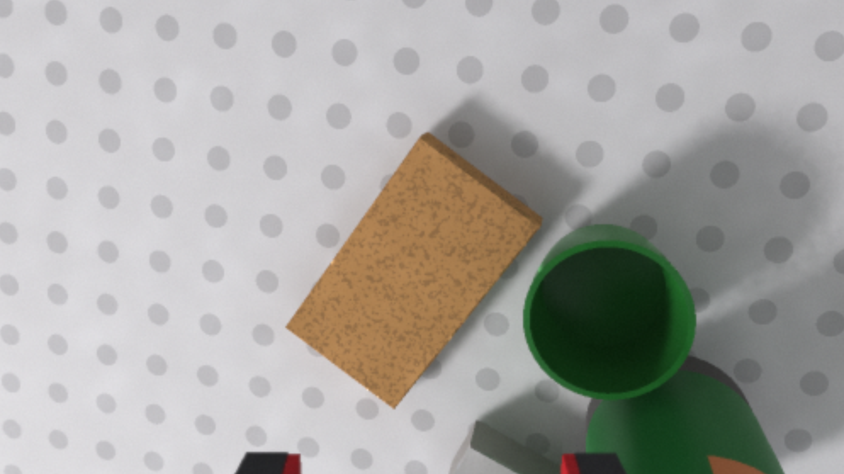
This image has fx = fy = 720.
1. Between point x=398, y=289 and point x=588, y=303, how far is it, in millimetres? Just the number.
71
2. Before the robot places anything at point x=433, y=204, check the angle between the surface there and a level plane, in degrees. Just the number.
0
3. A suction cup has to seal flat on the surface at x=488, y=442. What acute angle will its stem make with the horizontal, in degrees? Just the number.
0
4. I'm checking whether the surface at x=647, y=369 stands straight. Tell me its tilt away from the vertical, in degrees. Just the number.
4
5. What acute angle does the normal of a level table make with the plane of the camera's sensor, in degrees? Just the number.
72
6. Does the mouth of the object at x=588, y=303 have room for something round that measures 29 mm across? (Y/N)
Y
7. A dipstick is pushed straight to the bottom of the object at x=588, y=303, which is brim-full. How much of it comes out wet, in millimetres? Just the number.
34
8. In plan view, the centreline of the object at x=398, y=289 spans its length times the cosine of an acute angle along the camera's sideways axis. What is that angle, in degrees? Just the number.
55
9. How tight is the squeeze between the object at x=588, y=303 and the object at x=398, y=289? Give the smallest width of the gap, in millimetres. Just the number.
8
